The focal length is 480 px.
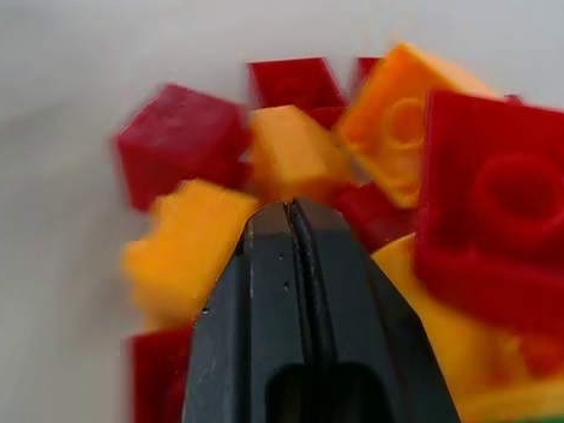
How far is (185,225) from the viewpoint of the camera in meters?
0.119

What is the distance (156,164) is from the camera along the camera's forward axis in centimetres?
13.9

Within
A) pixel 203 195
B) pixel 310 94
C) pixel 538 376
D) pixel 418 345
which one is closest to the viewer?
pixel 418 345

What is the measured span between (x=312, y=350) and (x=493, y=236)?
41 mm

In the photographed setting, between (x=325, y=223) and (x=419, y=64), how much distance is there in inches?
2.93

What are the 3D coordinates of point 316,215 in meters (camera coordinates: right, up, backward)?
(0.006, -0.001, -0.081)

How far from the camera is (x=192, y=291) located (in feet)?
0.349

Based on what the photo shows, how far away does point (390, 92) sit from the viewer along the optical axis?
137 millimetres

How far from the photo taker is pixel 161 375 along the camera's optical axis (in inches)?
4.15

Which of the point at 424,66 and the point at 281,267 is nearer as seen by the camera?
the point at 281,267

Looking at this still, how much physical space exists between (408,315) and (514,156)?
3.9cm

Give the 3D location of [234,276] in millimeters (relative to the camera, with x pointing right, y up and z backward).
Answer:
(-7, -9, -70)

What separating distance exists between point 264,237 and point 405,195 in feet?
0.231

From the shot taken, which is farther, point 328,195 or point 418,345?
point 328,195

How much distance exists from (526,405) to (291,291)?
0.057 m

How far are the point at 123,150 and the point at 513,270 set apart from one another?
4.27 inches

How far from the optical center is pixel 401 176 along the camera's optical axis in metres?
0.136

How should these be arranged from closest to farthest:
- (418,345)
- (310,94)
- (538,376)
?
(418,345) → (538,376) → (310,94)

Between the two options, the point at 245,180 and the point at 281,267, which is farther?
the point at 245,180

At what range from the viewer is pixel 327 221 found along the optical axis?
79 millimetres

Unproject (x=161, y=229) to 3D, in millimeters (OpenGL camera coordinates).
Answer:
(-30, -4, -118)

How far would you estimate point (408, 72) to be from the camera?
5.21 inches

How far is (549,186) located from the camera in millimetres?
84
